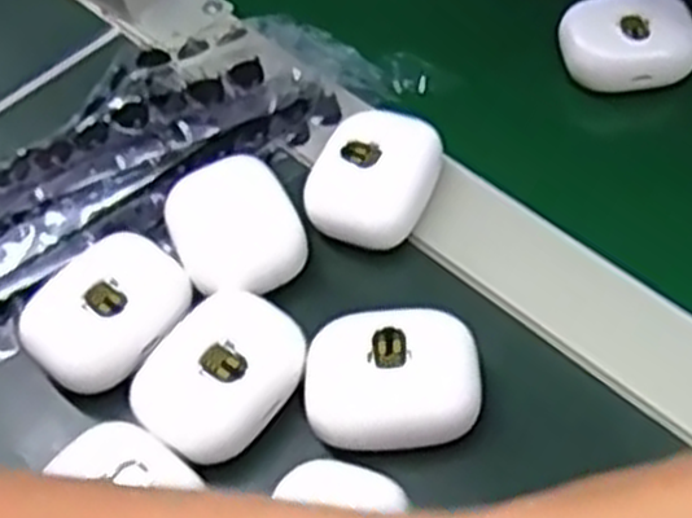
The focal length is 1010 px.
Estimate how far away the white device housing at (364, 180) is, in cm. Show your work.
Opposite edges: (400, 113), (344, 243)
True span ≈ 5.7 cm
Span in the image = sqrt((400 - 344)^2 + (243 - 113)^2) = 142 px
Distance = focal length * true span / span in the image = 1010 * 5.7 / 142 = 40.5 cm
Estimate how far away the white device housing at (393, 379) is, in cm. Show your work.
Opposite edges: (303, 381), (483, 382)
True span ≈ 6.2 cm
Span in the image = sqrt((483 - 303)^2 + (382 - 381)^2) = 180 px
Distance = focal length * true span / span in the image = 1010 * 6.2 / 180 = 34.8 cm
